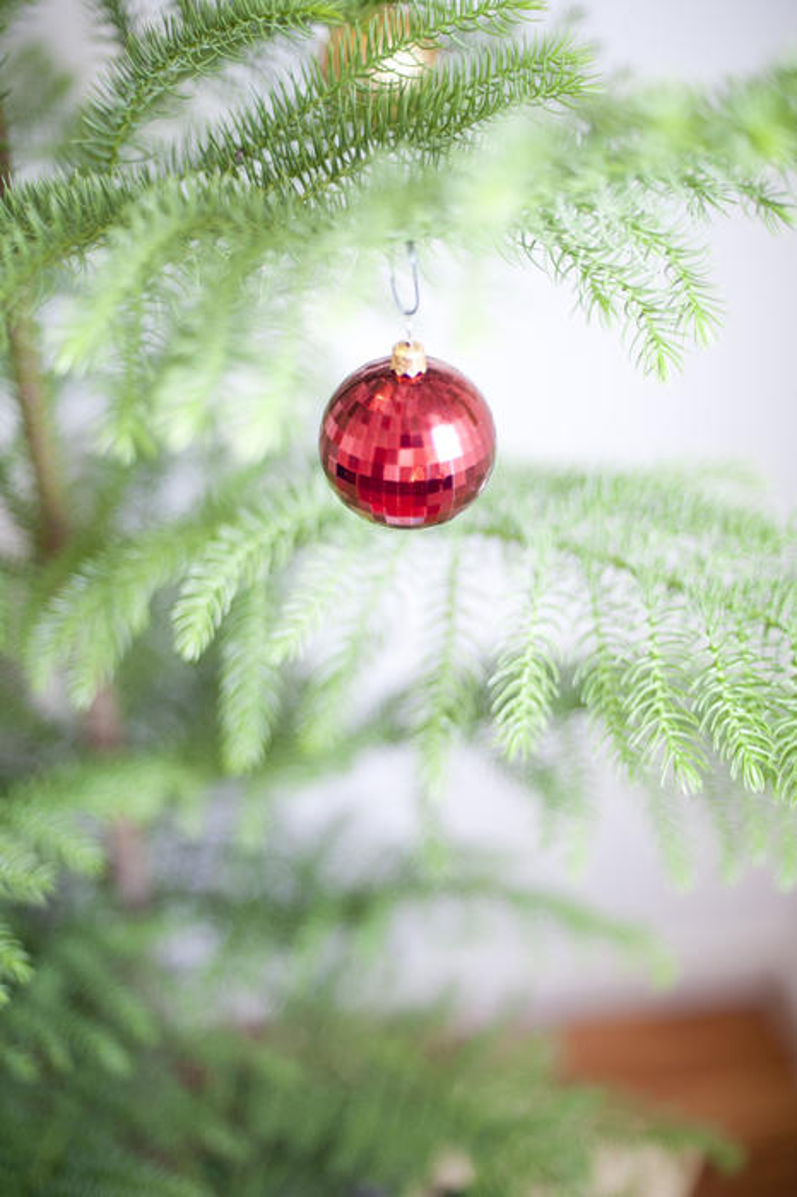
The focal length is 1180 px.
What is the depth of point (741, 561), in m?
0.483
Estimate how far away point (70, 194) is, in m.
0.396
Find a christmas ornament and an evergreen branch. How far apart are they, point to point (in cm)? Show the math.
Christmas ornament: pixel (407, 438), depth: about 39.5 cm
Evergreen branch: pixel (387, 117), depth: about 39.5 cm
Gap across the image: about 10.8 cm
Depth gap = 39.5 - 39.5 = 0.0 cm
Distance = sqrt(gap across the image^2 + depth gap^2) = sqrt(10.8^2 + 0.0^2) = 10.8 cm
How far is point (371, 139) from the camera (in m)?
0.400
